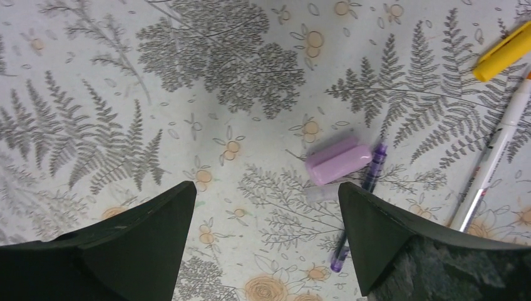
If the lilac pen cap located at (349, 160) tows the yellow cap located at (511, 49) behind it, which way is the pair heading in the image, right or left?
a. left
b. right
a
A hand sweeping in sideways from the left side of the frame would come level with which one first, the yellow cap located at (511, 49) or the lilac pen cap located at (349, 160)?
a. the lilac pen cap
b. the yellow cap
a
Is the strip of image to the left of the white pen located at (481, 178) narrower than the strip to its right?
a. yes
b. no
b
